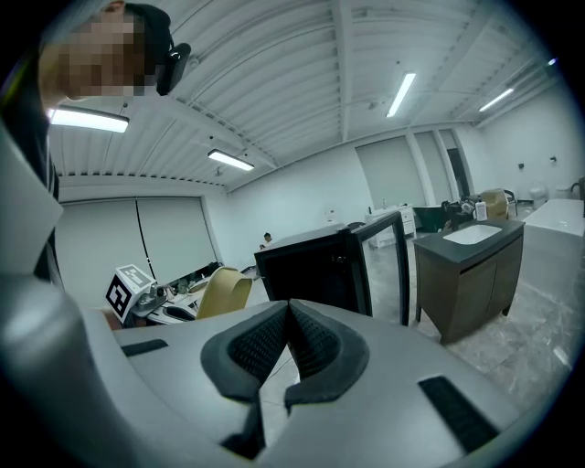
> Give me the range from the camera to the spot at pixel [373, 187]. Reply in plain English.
I'd say 3.22 m.
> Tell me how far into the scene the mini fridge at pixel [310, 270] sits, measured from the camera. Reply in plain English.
It's roughly 0.58 m from the lens.
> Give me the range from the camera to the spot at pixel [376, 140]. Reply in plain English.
It's about 3.01 m away.
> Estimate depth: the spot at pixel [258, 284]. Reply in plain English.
The camera is 3.07 m from the spot at pixel [258, 284].
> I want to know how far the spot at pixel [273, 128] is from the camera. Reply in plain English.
Its depth is about 2.31 m.
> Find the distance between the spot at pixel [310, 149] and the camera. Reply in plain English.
3.38 m or so.
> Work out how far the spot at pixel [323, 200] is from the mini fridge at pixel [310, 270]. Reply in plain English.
roughly 3.26 m
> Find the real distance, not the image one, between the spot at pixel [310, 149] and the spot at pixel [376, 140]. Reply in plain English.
Somewhere around 1.85 m.
